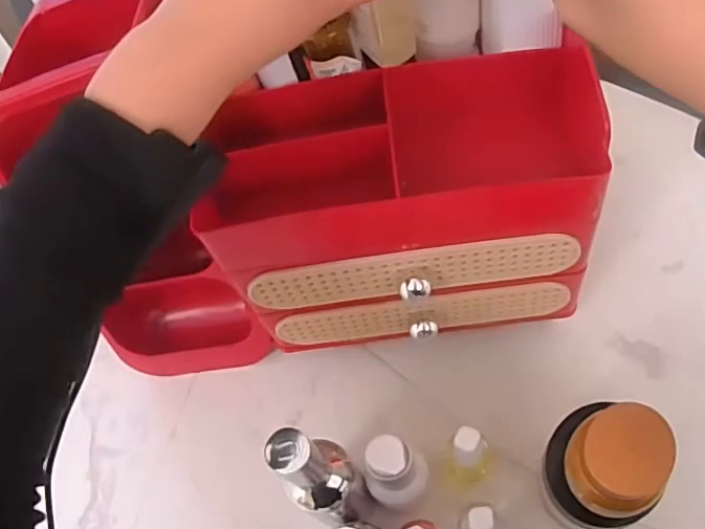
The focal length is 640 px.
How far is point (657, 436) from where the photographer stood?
12.05 inches

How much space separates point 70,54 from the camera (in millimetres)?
338

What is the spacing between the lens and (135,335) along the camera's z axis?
494 millimetres

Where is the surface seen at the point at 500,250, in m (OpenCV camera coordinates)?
(0.084, -0.009, 0.360)

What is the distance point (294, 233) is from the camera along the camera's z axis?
1.164ft

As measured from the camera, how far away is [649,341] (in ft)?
1.44

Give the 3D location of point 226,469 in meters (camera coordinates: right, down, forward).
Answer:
(-0.094, 0.149, 0.452)

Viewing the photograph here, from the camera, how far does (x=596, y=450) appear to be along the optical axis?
0.988 feet

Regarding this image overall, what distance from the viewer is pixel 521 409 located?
426mm

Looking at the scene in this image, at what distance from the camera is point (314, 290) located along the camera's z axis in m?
0.38

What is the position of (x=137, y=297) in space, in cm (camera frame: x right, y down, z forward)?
(-17.3, 2.3, 49.7)

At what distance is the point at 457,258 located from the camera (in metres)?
0.36
